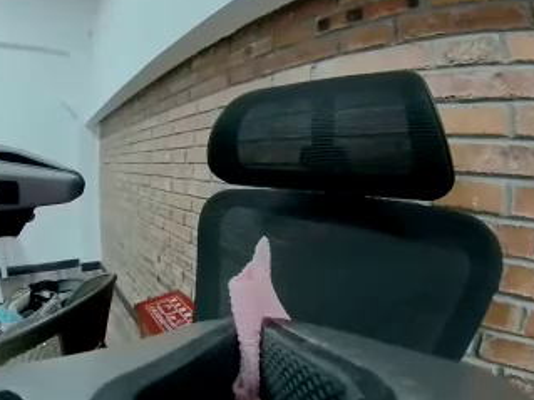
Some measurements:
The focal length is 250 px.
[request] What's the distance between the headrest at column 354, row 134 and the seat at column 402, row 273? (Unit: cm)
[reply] roughly 22 centimetres
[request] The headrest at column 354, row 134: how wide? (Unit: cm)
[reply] roughly 17 centimetres
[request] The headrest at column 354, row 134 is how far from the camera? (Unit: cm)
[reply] roughly 33 centimetres
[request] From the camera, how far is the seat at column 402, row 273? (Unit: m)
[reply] roughly 0.34 metres
